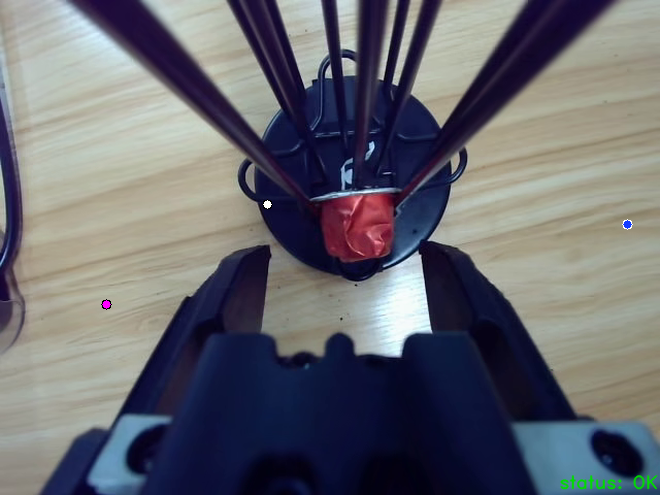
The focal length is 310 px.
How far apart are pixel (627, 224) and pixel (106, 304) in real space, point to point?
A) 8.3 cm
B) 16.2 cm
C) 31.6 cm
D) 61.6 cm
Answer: C) 31.6 cm
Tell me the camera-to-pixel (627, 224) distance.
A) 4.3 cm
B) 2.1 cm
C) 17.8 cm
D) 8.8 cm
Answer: C) 17.8 cm
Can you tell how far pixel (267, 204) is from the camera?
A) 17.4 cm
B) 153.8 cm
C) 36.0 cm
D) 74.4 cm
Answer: A) 17.4 cm
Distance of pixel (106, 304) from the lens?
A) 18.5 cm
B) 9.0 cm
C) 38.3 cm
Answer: A) 18.5 cm
